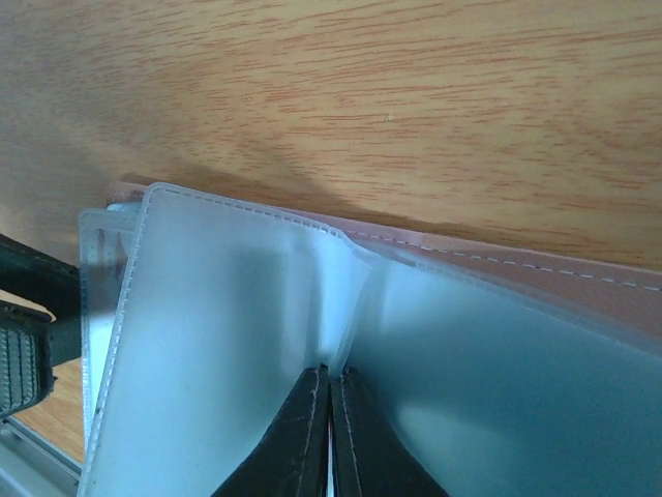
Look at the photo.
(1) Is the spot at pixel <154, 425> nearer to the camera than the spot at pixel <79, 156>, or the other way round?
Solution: the spot at pixel <154, 425>
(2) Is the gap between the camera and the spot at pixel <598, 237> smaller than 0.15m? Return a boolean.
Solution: true
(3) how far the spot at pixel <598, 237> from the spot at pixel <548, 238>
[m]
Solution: 0.008m
